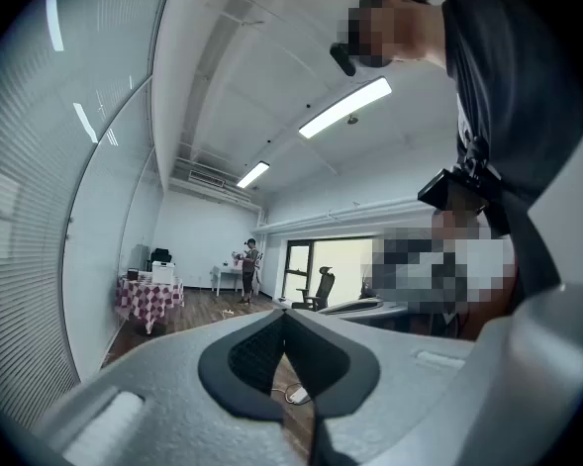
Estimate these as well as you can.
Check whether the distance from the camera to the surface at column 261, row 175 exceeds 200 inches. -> no
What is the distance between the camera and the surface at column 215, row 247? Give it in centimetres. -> 410.8 centimetres
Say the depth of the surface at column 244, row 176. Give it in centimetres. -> 306.9 centimetres
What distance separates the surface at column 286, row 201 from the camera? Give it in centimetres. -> 431.8 centimetres
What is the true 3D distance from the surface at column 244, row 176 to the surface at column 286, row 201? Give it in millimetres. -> 1549 millimetres
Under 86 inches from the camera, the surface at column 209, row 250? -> no
